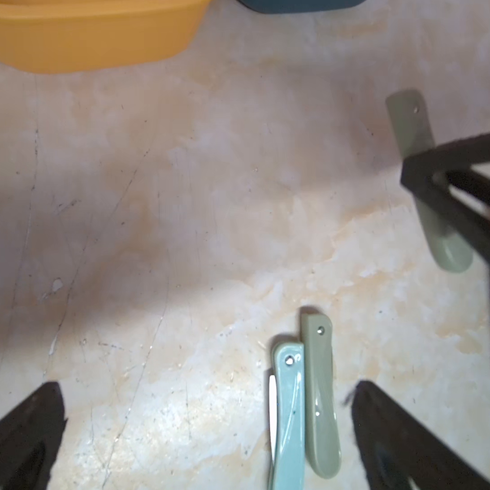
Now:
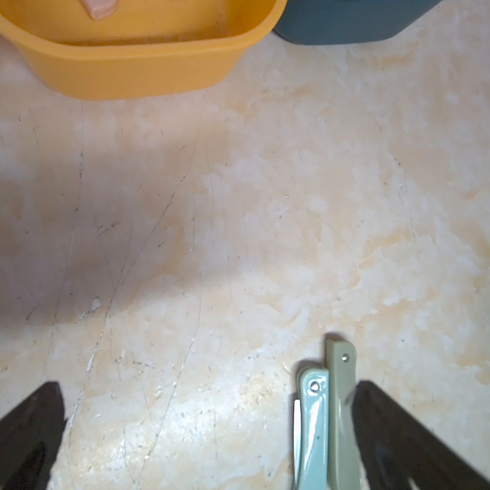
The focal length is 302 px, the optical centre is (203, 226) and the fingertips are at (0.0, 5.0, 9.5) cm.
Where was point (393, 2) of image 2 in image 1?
out of view
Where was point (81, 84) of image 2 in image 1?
[30, 52]
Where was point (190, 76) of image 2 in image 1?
[146, 43]
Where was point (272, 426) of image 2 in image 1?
[247, 403]
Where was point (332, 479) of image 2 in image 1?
[310, 454]
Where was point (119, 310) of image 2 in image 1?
[82, 290]
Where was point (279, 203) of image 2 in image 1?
[249, 176]
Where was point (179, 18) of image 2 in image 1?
out of view
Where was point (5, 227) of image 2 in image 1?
out of view
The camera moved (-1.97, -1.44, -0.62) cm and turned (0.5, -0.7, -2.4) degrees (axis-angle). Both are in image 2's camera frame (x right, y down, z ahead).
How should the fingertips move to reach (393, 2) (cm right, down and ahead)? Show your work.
Match in image 1: out of view, so can't triangulate
Depth ~ 19.3 cm
Right of the camera ~ 12.2 cm
Down from the camera ~ -13.5 cm
From the fingertips = (right, down, depth) - fingertips = (12.2, -13.5, 19.3) - (0.0, 5.0, 9.5) = (12.2, -18.5, 9.8) cm
Between the fingers? no
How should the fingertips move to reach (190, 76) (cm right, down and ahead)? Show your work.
Match in image 1: (146, 43)
Lens distortion: small
Corrected for the turn = (146, 43) rotated by (-0.5, 0.7, 2.4) degrees = (158, 45)
Parallax in x = 158 - 190 = -32 px
Pixels from centre = 158 - 203 = -45 px
Depth = (focal length * move right - pixels from centre * move ahead) / parallax = (302 * (-1.97) - (-45) * (-0.62)) / (-32) = (-594.94 - 27.9) / (-32) = -622.84 / (-32) = 19.5 cm
Right of the camera ~ -0.8 cm
Down from the camera ~ -9.1 cm
From the fingertips = (right, down, depth) - fingertips = (-0.8, -9.1, 19.5) - (0.0, 5.0, 9.5) = (-0.8, -14.1, 10.0) cm
Between the fingers? no
